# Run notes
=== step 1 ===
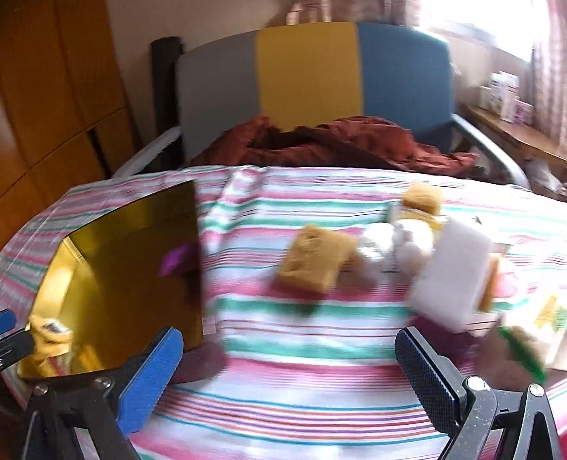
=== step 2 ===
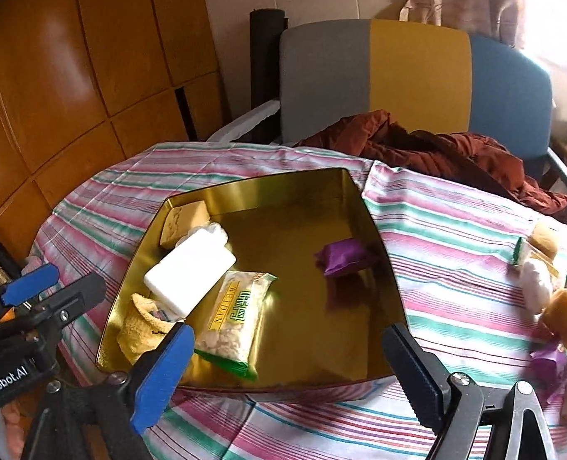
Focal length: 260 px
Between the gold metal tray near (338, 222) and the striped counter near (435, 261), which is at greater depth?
gold metal tray
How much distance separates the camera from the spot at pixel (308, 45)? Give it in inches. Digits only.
32.1
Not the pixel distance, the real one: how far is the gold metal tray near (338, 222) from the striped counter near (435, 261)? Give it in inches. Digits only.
5.4
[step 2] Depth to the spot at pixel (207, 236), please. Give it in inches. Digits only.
11.1
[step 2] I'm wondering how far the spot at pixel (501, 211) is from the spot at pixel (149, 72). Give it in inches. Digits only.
50.9
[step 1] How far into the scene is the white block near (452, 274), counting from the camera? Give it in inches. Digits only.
6.8
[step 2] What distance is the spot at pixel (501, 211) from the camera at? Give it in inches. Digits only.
12.3
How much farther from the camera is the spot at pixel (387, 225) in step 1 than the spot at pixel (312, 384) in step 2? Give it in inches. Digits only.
3.6
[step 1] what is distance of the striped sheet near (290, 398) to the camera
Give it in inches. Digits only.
6.7
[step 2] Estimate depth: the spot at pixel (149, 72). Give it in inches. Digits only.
33.9
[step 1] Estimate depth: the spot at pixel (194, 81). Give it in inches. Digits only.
35.1
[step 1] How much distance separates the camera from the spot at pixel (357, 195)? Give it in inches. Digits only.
14.8
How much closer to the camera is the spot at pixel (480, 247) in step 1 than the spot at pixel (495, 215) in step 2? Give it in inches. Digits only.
5.4
